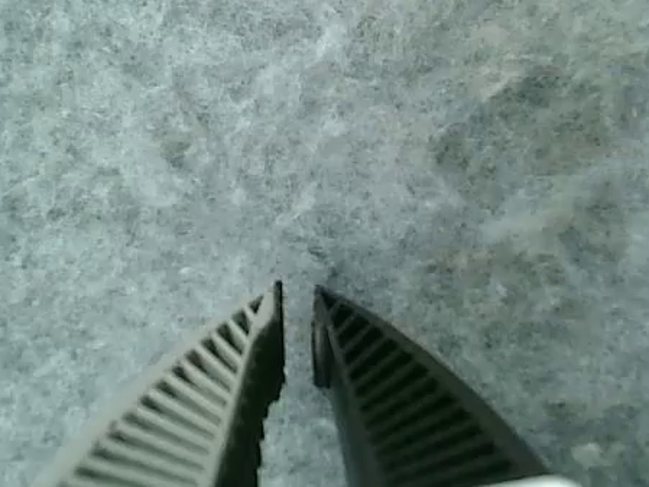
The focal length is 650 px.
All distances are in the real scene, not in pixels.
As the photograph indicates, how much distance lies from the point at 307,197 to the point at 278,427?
5.1 cm

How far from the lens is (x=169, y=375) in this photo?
104 mm

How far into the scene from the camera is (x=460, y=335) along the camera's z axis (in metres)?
0.14

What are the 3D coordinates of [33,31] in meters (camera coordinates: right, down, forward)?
(-0.072, -0.053, 0.166)

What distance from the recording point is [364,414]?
97 millimetres

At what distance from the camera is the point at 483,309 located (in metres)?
0.14

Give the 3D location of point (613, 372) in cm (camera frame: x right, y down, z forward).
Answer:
(6.2, 2.8, 13.9)

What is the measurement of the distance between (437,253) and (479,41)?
0.175 feet

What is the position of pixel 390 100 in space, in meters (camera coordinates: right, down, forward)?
(0.016, -0.034, 0.154)

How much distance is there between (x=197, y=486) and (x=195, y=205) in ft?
0.26

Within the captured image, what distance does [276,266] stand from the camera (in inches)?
5.83

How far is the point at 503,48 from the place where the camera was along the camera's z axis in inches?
6.09

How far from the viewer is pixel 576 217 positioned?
5.73 inches

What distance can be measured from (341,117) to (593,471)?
0.10m

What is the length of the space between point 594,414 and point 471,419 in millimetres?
59

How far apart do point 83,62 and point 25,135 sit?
0.02 m

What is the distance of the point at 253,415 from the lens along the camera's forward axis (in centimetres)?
10.5

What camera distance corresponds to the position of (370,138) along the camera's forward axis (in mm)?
152
